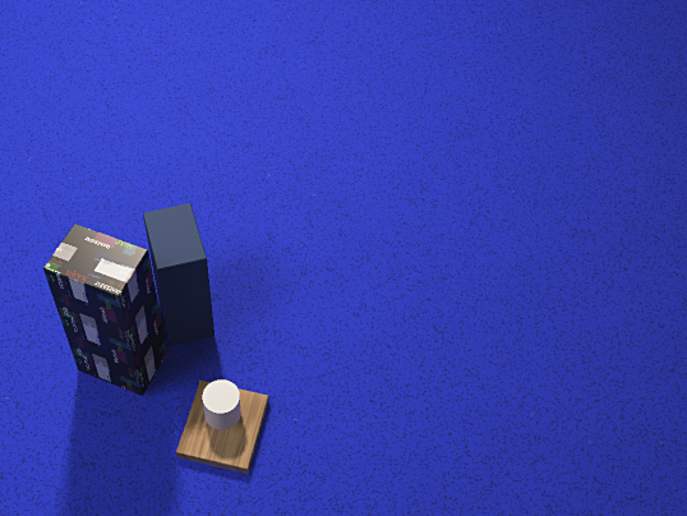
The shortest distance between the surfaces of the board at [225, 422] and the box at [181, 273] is 5.1 centimeters.
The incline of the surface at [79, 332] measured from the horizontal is 90°.
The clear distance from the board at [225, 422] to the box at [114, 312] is 4.7 centimeters.
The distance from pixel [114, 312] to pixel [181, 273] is 8.3 centimeters.
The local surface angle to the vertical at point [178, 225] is 90°.
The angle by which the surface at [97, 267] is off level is 0°.
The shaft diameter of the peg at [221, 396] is 3.4 centimeters.
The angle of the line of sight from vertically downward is 36°.
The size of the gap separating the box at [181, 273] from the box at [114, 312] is 0.8 centimeters.
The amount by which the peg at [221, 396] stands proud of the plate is 3.6 centimeters.
